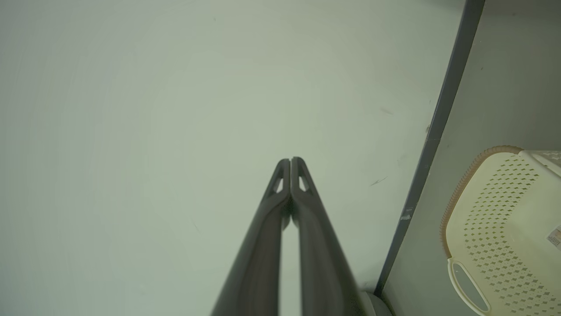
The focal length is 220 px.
Q: Give me the range from the camera to point [392, 97]. I need it in inches. Reply in plain English.
A: Approximately 21.8 inches.
Q: Work out whether point [63, 288] or point [463, 73] is the more distant one. Reply in plain English.
A: Looks like point [63, 288].
Q: Tell me how far into the scene point [126, 237] sits, measured from the camera. I need it in inches. Reply in plain English.
A: Approximately 27.3 inches.
Q: the depth at point [39, 244], in inches? Reply in plain English.
A: The depth is 26.0 inches.
Q: How far away does point [189, 94] sit from the point where this was shot, in inches? Reply in plain English.
A: About 19.3 inches from the camera.
Q: Tell me the distance from the viewpoint to point [340, 39]. I need it in inches. Reply in plain English.
A: I'd estimate 18.3 inches.
